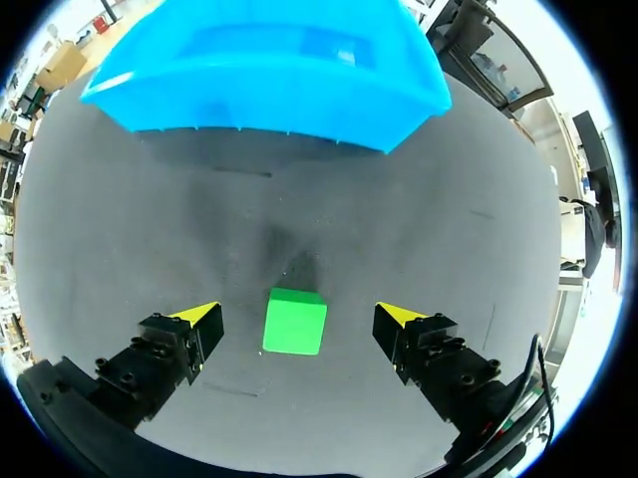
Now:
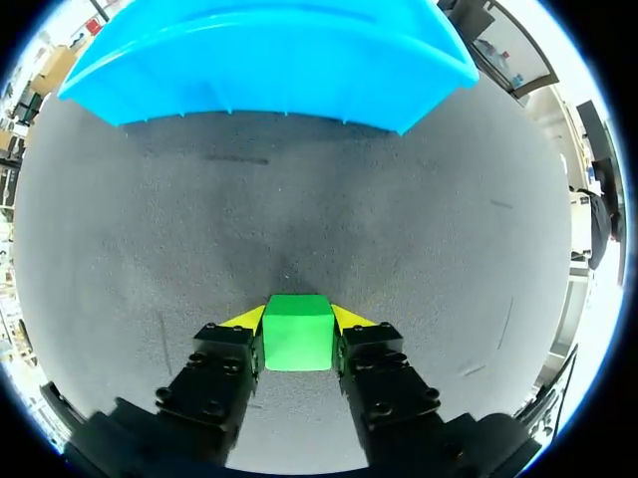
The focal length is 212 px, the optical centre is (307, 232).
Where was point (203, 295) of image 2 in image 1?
[208, 289]
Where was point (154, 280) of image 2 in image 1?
[162, 275]
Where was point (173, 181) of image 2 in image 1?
[186, 187]
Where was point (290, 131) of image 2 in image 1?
[290, 149]
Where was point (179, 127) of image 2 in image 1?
[192, 139]
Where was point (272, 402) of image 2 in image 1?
[266, 395]
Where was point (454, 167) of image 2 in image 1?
[436, 182]
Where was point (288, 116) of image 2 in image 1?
[290, 135]
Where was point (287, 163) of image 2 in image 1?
[287, 177]
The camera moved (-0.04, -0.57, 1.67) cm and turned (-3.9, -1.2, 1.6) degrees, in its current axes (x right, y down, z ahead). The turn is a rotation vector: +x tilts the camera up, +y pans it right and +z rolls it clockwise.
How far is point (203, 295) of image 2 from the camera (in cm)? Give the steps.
In image 1: (208, 289)
Lens distortion: too large to triangulate
Depth ≈ 10.1 cm
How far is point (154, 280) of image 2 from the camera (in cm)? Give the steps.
In image 1: (162, 275)
Lens distortion: too large to triangulate
Depth ≈ 9.8 cm
